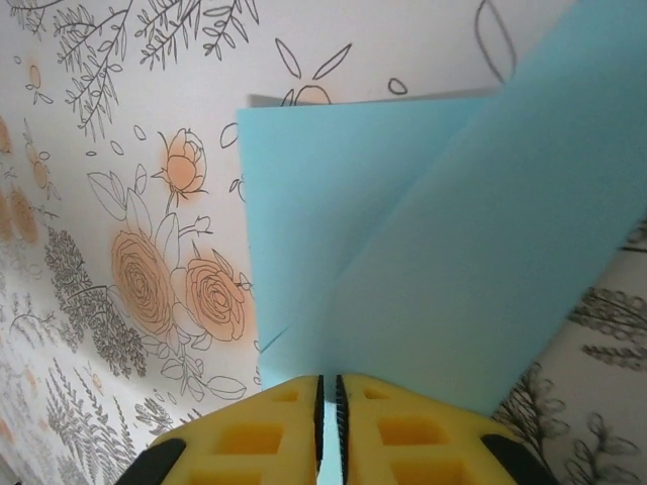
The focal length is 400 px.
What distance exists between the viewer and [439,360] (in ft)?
0.249

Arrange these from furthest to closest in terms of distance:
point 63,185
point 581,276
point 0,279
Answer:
point 0,279
point 63,185
point 581,276

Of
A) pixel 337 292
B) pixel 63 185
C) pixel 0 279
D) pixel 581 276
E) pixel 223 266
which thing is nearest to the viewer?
pixel 581 276

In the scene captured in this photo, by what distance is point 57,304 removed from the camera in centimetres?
20.2

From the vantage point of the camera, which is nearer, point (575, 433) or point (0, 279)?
point (575, 433)

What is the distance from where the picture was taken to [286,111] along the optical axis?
82 millimetres

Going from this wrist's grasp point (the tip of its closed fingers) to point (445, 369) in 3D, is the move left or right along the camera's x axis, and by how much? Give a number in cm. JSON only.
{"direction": "right", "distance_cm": 2.2}

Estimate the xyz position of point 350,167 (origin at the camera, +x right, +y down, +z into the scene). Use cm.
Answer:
(0.5, -1.5, 7.7)

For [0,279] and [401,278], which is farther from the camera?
[0,279]

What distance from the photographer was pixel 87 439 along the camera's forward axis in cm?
23.5

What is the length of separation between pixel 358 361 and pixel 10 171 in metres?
0.202

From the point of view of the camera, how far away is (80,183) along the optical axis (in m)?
0.149

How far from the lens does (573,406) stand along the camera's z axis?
6.4 centimetres

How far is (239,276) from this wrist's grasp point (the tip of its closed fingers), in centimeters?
3.9

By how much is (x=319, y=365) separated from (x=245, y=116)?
6.1cm

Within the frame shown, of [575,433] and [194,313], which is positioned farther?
[194,313]

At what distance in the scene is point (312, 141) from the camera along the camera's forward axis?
3.17 inches

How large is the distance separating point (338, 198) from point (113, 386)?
0.166 meters

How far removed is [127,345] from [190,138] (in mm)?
102

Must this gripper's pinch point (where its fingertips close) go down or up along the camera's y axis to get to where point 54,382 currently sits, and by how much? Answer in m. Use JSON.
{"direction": "down", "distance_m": 0.052}

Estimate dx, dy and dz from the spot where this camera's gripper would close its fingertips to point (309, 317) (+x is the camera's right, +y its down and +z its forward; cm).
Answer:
(-0.5, -1.8, 0.1)

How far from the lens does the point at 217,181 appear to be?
102mm

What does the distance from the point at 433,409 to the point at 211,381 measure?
0.083 metres

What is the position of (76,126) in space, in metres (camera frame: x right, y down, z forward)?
(-0.089, -0.041, 0.139)

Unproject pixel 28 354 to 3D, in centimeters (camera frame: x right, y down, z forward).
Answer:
(-20.1, 7.6, 26.3)

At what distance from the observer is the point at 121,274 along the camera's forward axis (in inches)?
5.84
